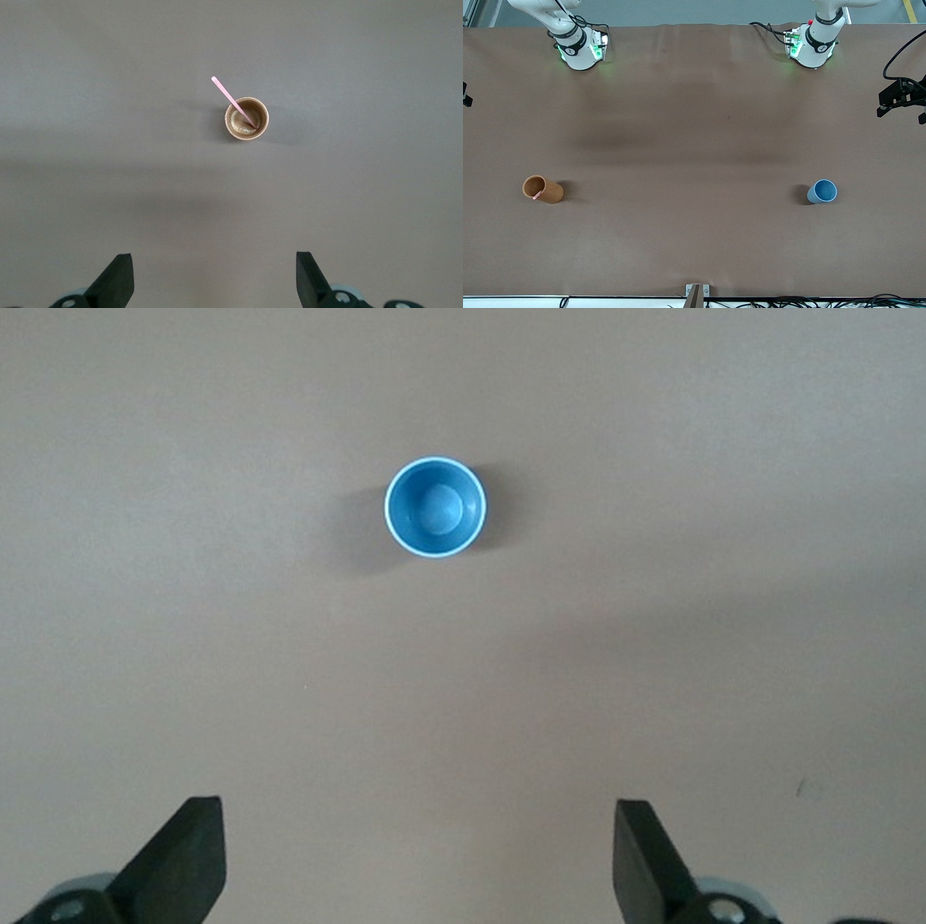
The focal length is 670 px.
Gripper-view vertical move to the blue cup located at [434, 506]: up
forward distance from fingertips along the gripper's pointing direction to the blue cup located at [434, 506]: 17.1 in
